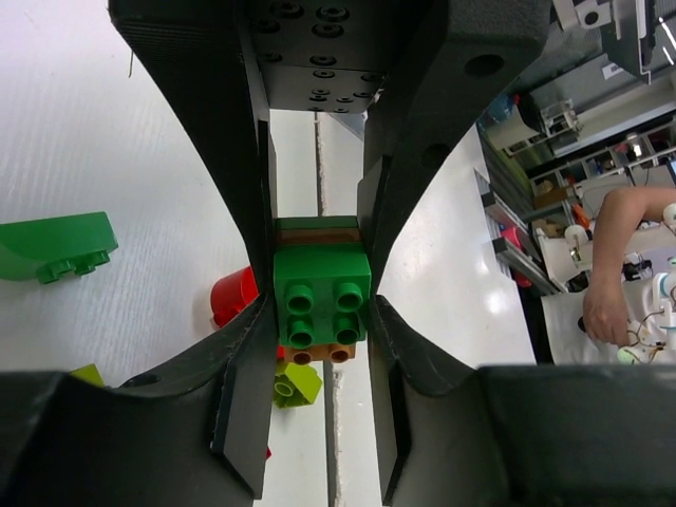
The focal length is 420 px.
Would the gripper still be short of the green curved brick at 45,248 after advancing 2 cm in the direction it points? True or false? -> true
